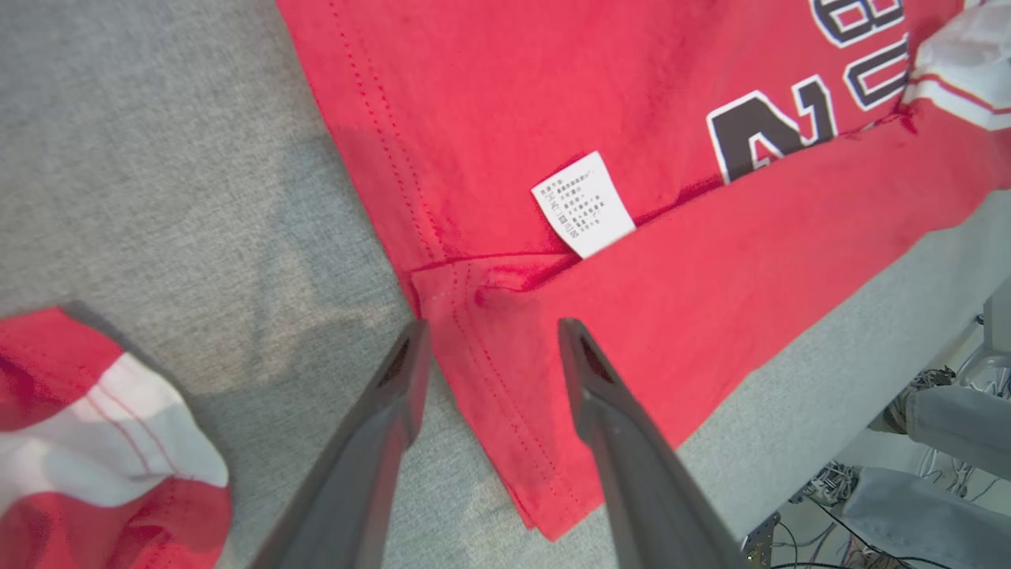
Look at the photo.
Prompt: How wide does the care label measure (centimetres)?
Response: Side to side, the width of the care label is about 2.6 cm.

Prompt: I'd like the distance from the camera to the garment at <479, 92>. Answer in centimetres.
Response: The photo places the garment at <479, 92> at a depth of 11.9 cm.

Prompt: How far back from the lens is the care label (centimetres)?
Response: The camera sees the care label at a depth of 13.2 cm.

